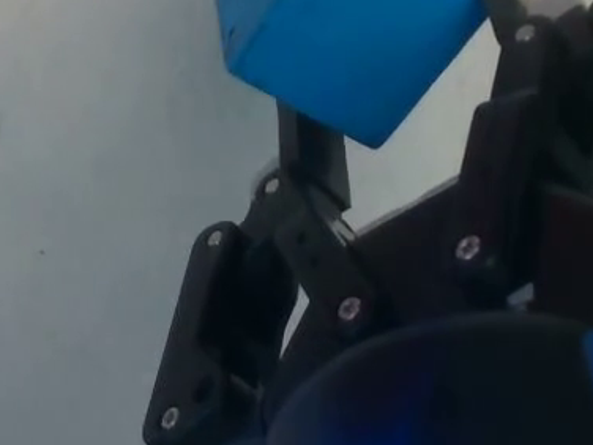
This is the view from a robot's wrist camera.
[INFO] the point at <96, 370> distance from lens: 467 mm.
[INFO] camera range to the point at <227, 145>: 408 mm.
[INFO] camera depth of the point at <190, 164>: 411 mm.
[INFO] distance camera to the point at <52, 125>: 395 mm.
